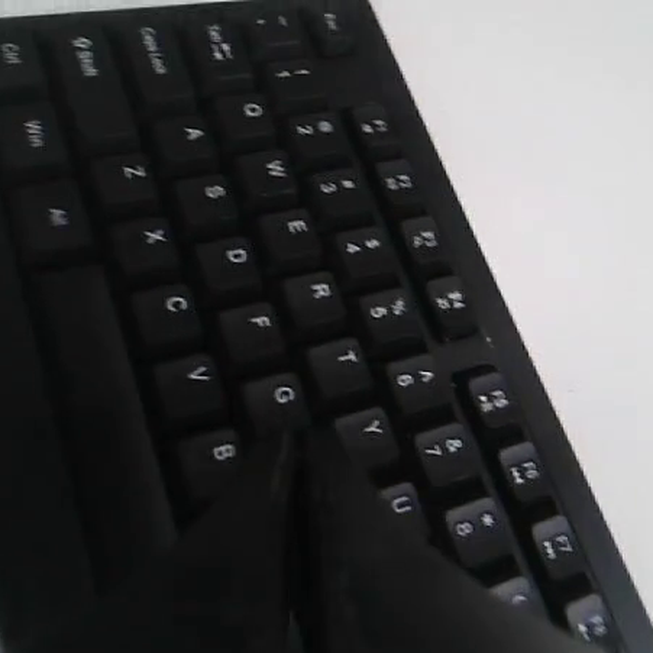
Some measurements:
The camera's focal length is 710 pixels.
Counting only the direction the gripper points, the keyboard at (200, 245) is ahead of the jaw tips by 79 mm.
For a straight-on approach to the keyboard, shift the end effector 23 mm left and 27 mm up.
